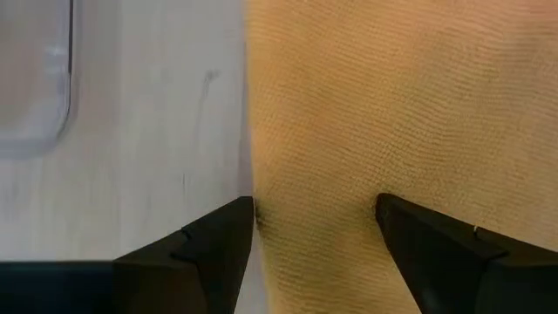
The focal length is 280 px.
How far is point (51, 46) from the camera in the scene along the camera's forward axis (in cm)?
10.4

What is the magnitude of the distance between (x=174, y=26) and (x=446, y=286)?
0.121 meters

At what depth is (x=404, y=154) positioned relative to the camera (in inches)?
4.19

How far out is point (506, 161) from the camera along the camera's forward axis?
0.108m

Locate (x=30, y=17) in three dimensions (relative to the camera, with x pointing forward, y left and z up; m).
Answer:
(0.102, 0.092, 0.052)

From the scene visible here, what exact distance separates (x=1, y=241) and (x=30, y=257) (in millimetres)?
13

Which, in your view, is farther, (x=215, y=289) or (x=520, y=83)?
(x=520, y=83)

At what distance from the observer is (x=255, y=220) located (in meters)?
0.108

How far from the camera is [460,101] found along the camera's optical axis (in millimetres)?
108

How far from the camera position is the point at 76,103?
0.108 meters

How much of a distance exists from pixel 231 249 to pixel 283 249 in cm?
3.4

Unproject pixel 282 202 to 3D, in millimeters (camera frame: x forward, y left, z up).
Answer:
(107, -1, -16)

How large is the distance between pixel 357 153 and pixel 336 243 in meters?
0.035

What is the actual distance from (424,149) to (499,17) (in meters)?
0.058

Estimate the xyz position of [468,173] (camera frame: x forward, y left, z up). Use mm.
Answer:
(108, -72, -5)

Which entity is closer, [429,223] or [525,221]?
[429,223]

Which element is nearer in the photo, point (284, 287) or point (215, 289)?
point (215, 289)

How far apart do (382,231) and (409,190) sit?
0.019 metres

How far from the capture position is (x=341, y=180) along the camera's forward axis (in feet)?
0.348

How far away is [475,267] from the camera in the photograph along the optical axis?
0.061m

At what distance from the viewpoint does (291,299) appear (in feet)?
0.366
